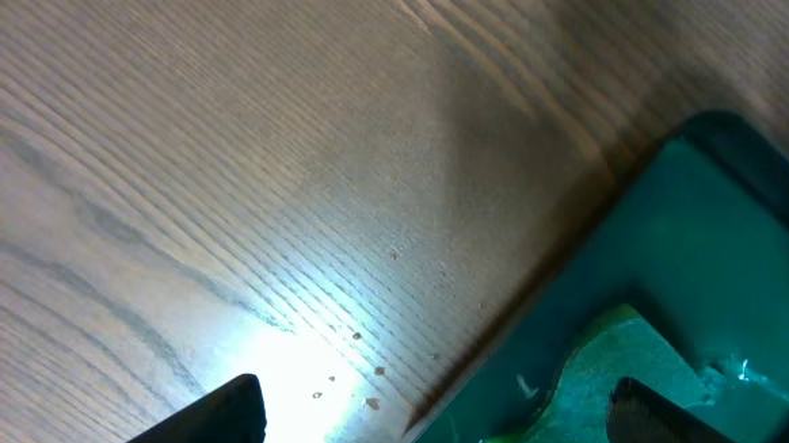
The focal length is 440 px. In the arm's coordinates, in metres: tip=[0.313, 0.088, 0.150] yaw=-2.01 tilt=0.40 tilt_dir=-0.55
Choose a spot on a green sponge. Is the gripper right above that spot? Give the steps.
Green sponge: pixel (597, 373)
Going straight down, the gripper lands at: (423, 286)
Gap right in the image ≈ 0.094 m
Gap up in the image ≈ -0.043 m
Image right, in the arm's axes = (cos(yaw), sin(yaw)) = (cos(-2.01), sin(-2.01)) = (-0.425, -0.905)
Image up, in the arm's axes = (-sin(yaw), cos(yaw)) = (0.905, -0.425)
Move = gap right × image right + gap up × image up = 0.094 × (-0.425, -0.905) + (-0.043) × (0.905, -0.425) = (-0.079, -0.067) m
Target = tip + move = (0.313, 0.088) + (-0.079, -0.067) = (0.234, 0.021) m
Length of the move = √((-0.079)² + (-0.067)²) = 0.104 m
Lined up (within 0.02 m)? 0.104 ≥ 0.02, so no
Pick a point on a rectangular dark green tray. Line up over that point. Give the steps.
Rectangular dark green tray: pixel (719, 229)
Going straight down, the gripper lands at: (423, 286)
Gap right in the image ≈ 0.174 m
Gap up in the image ≈ 0.035 m
Image right, in the arm's axes = (cos(yaw), sin(yaw)) = (cos(-2.01), sin(-2.01)) = (-0.425, -0.905)
Image up, in the arm's axes = (-sin(yaw), cos(yaw)) = (0.905, -0.425)
Move = gap right × image right + gap up × image up = 0.174 × (-0.425, -0.905) + 0.035 × (0.905, -0.425) = (-0.042, -0.172) m
Target = tip + move = (0.313, 0.088) + (-0.042, -0.172) = (0.271, -0.084) m
Length of the move = √((-0.042)² + (-0.172)²) = 0.177 m
Already lined up (within 0.02 m)? 0.177 ≥ 0.02, so no
